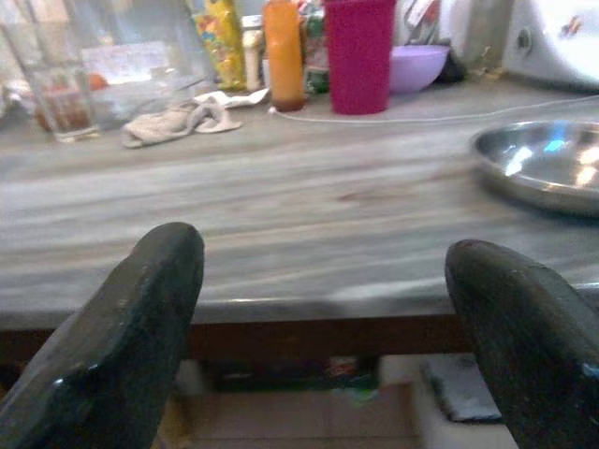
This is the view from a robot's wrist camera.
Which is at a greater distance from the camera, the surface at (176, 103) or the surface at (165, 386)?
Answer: surface at (176, 103)
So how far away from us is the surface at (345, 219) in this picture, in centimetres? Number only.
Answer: 28.3
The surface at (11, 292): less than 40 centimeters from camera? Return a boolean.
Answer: True
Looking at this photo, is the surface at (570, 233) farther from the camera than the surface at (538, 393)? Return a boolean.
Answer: True
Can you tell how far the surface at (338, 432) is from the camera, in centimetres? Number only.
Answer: 88.8
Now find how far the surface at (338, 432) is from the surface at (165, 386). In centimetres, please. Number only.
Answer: 94.4
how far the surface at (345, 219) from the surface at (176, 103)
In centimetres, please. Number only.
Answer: 40.5
